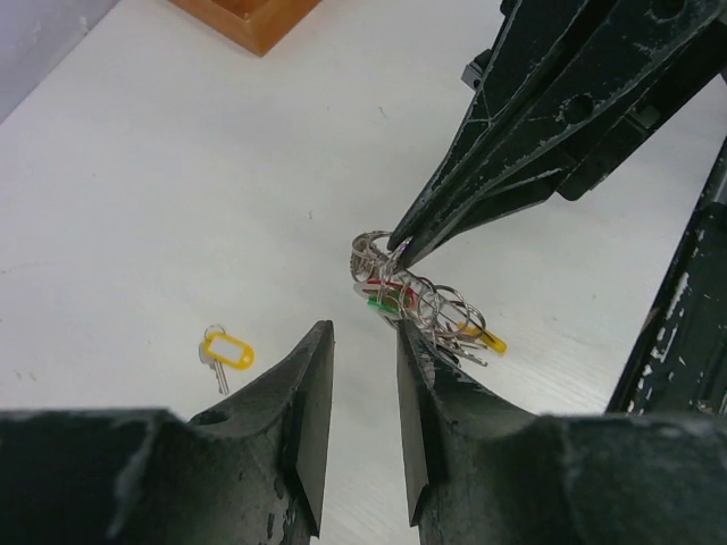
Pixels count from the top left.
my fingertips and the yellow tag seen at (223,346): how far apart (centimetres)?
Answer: 27.7
